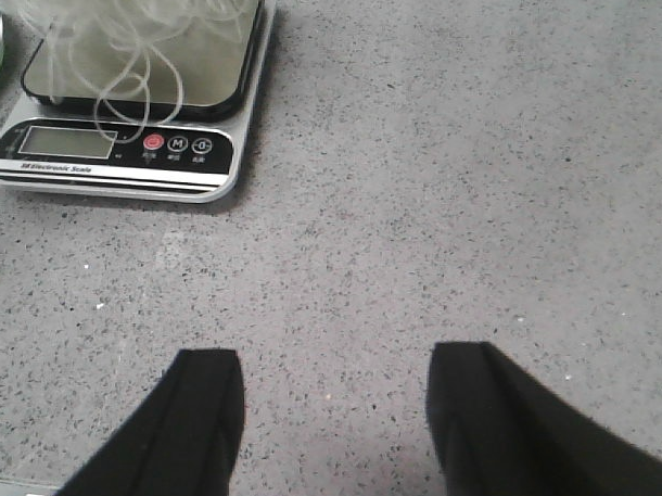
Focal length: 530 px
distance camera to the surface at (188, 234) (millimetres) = 307
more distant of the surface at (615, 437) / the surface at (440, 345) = surface at (440, 345)
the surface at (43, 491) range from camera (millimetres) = 234
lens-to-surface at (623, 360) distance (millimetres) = 267
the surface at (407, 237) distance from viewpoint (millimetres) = 306
